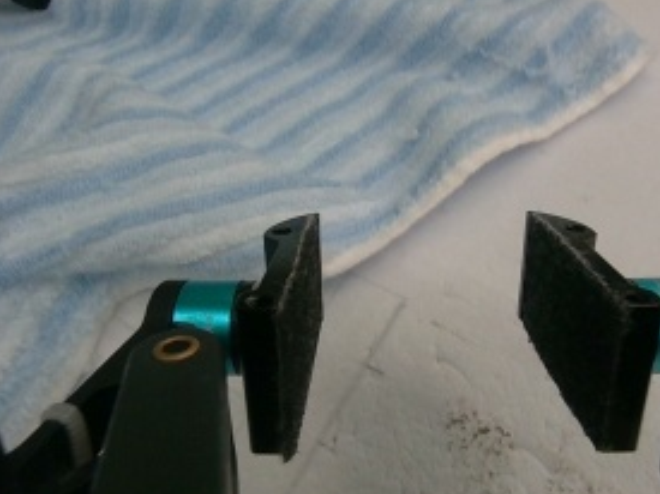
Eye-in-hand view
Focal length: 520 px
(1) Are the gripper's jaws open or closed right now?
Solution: Open, with nothing between them
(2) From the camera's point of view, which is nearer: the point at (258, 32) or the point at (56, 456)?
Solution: The point at (56, 456)
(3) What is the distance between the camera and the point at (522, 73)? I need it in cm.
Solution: 20.4 cm
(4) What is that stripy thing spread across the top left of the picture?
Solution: It's a soft blue and white striped towel.
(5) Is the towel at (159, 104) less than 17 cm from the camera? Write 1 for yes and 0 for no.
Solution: 0
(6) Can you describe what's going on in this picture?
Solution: A gripper with two black, flat-faced fingers and teal metal parts is held over a whitish surface with some scuffs and dark specks. Behind it lies a soft, blue and white striped cloth that looks like a towel.
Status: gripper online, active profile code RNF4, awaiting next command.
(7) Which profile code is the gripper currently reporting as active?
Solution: The active profile code is RNF4.
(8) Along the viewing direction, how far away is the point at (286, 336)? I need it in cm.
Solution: 7.7 cm
